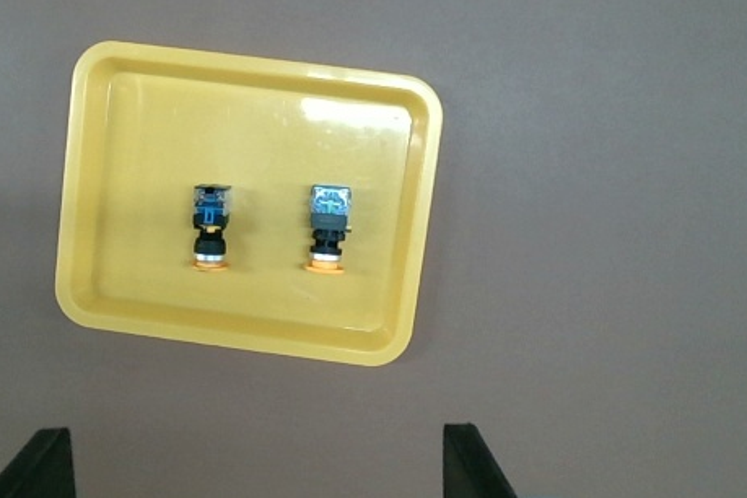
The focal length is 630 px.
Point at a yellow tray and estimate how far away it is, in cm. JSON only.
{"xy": [168, 119], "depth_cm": 58.9}
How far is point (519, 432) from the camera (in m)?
0.592
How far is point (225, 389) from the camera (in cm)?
60.8
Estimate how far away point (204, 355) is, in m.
0.606
